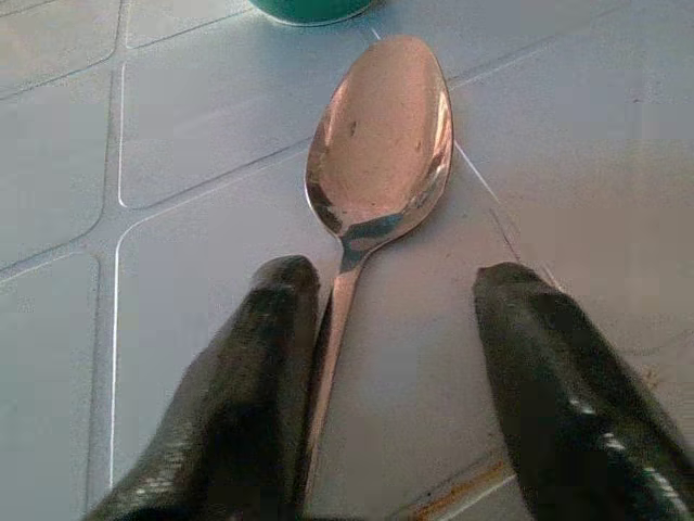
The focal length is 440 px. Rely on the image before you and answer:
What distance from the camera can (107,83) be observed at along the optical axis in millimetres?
172

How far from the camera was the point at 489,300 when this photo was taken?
93 mm

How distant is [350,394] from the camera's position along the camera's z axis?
9.5 centimetres

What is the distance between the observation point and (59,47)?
0.19 m

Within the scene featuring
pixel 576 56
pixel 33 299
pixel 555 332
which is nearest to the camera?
pixel 555 332

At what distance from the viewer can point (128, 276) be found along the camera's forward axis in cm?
11.8

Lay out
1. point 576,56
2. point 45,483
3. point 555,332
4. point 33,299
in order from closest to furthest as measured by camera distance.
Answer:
point 555,332
point 45,483
point 33,299
point 576,56

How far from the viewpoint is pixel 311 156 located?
13.1 centimetres

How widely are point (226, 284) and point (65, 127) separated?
0.334 ft

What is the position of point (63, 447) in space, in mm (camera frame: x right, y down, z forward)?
(-61, 42, 94)

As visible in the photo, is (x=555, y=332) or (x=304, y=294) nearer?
(x=555, y=332)

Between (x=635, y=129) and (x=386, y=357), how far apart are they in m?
0.10

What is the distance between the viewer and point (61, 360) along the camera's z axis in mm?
107

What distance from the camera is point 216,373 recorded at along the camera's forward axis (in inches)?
2.50

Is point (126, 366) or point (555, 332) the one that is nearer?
point (555, 332)

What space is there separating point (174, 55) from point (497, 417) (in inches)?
6.90

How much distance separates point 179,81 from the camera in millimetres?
166

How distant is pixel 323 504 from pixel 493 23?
16.3cm

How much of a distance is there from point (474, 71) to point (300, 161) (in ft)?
0.22

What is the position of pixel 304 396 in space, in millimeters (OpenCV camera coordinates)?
(-8, 29, 89)

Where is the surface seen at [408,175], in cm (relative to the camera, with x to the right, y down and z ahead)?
(1.7, -2.2, 12.2)
